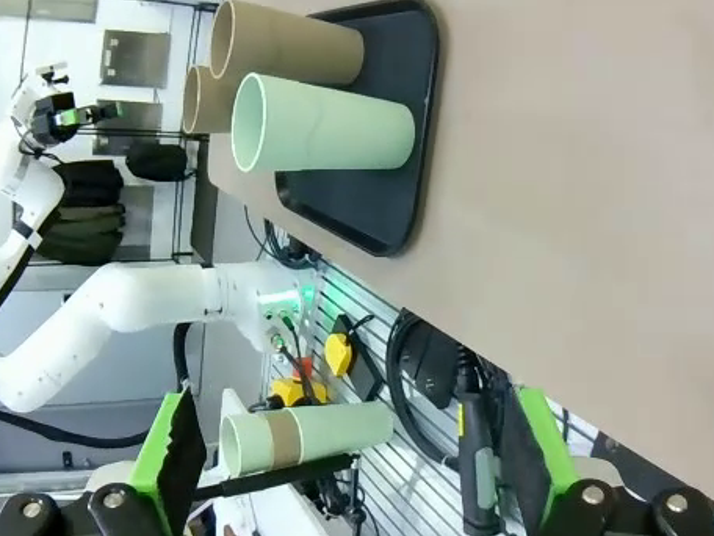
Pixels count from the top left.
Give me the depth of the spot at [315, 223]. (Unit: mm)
696mm.
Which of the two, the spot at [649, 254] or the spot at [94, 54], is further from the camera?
The spot at [94, 54].
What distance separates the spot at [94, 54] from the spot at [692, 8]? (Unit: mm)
4304mm.
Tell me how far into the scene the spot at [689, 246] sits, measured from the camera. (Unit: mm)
301mm.
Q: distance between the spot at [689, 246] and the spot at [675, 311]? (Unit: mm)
40mm.
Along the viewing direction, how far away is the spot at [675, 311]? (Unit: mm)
310mm.
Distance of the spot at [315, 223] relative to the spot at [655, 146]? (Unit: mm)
449mm.
